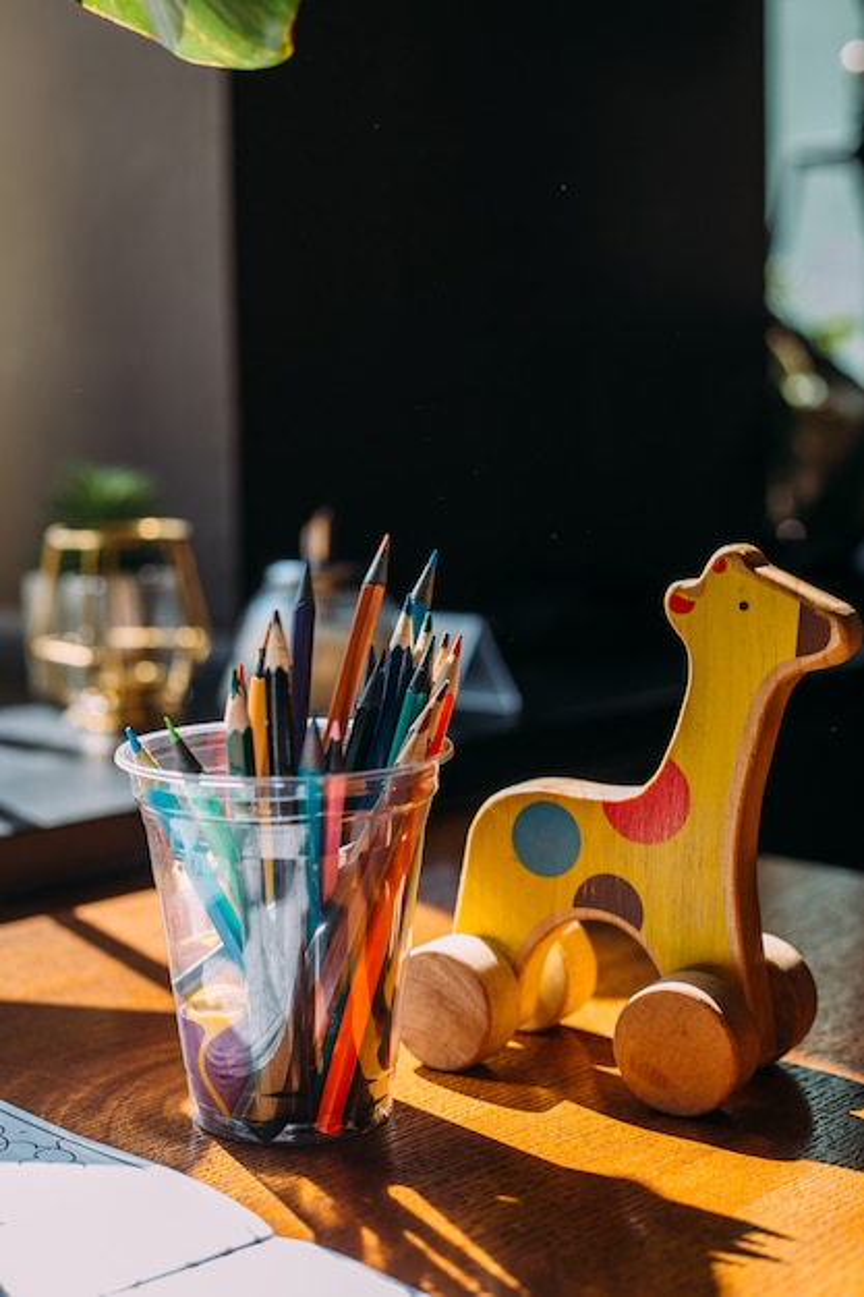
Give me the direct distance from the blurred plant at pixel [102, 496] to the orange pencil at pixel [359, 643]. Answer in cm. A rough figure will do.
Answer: approx 75 centimetres
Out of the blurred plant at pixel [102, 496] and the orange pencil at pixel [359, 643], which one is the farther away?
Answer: The more distant is the blurred plant.
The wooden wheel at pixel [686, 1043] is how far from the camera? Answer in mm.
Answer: Close to 700 millimetres.
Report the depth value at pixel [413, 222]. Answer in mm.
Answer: About 990 millimetres from the camera.
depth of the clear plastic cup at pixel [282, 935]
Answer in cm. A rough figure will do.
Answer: Close to 67 centimetres.
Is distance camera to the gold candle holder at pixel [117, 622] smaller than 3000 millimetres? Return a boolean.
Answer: true
